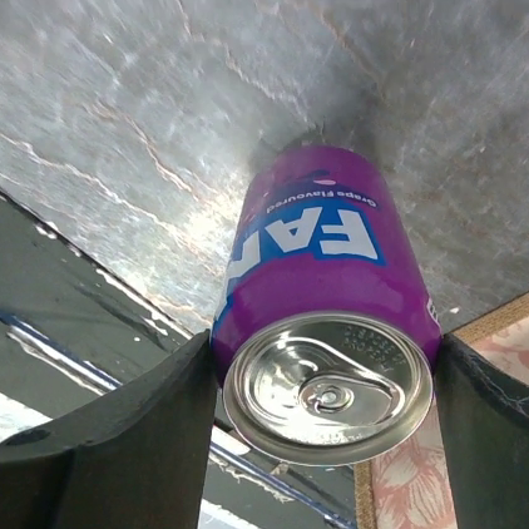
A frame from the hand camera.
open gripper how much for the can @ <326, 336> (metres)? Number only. 0.058
